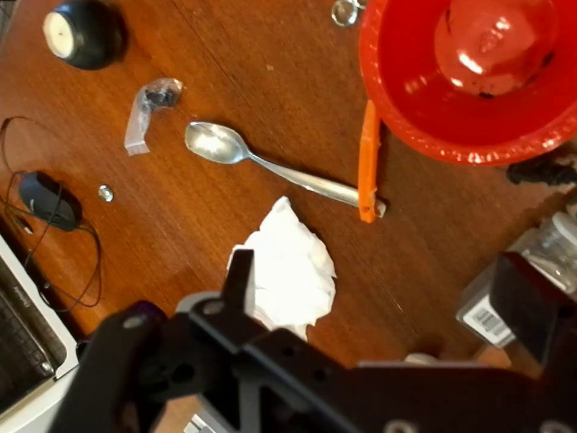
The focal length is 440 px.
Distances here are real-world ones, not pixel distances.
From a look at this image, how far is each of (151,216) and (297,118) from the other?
0.806 feet

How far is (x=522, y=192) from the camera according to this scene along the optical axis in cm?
32.0

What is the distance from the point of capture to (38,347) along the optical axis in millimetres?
685

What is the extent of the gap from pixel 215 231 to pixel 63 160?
251 millimetres

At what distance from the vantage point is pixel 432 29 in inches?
12.00

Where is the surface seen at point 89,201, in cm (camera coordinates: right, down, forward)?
(-26.5, -2.0, 58.8)

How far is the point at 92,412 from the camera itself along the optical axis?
0.080 m

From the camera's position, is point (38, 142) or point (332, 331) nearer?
point (332, 331)

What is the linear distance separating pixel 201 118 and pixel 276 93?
0.093 metres

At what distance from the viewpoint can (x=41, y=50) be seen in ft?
1.718

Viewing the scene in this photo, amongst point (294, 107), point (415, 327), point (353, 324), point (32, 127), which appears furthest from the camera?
point (32, 127)

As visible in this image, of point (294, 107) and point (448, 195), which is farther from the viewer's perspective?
point (294, 107)

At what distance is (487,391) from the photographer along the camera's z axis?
88mm

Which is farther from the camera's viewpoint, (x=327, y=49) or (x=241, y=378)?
(x=327, y=49)

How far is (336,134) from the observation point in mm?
375

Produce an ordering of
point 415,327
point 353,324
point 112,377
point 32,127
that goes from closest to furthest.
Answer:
point 112,377
point 415,327
point 353,324
point 32,127

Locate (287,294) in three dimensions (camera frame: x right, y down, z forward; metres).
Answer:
(-0.001, 0.080, 0.453)

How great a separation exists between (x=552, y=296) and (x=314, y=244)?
29.5cm

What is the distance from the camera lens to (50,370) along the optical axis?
0.682 m

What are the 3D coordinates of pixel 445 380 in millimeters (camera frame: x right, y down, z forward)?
(33, 34, 92)

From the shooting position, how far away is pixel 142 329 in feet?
0.340

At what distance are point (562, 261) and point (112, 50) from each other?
1.412ft

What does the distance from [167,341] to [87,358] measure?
0.020m
